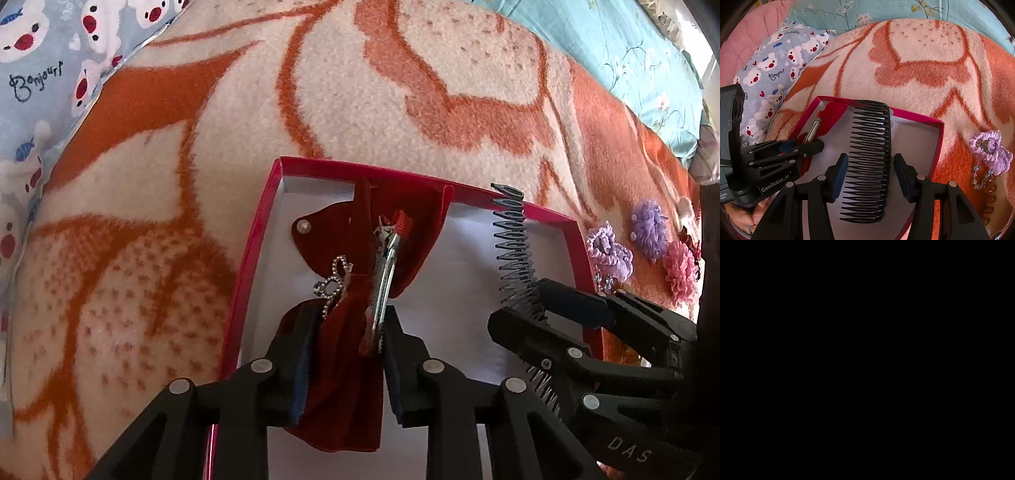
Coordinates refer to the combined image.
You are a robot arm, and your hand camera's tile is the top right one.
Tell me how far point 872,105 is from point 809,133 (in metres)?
0.09

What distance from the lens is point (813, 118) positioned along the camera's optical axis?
19.3 cm

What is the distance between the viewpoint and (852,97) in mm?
201

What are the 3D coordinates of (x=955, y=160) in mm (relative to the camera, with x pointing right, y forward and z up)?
(106, 107, -42)

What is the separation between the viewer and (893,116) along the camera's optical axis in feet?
0.47

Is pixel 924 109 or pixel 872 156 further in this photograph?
pixel 924 109

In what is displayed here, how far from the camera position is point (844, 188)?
0.408 feet

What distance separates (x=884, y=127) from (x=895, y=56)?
0.552 ft

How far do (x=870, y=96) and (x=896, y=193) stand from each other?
15.1cm

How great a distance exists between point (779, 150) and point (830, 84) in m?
0.18

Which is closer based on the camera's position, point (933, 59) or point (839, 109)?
point (839, 109)

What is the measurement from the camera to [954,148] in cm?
11.4

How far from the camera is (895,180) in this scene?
11.5 cm

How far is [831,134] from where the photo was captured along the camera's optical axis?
0.17m

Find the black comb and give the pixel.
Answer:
[869,158]

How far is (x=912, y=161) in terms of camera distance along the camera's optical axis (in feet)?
0.39

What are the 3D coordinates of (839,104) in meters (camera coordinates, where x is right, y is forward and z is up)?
(-0.040, 0.143, 0.029)
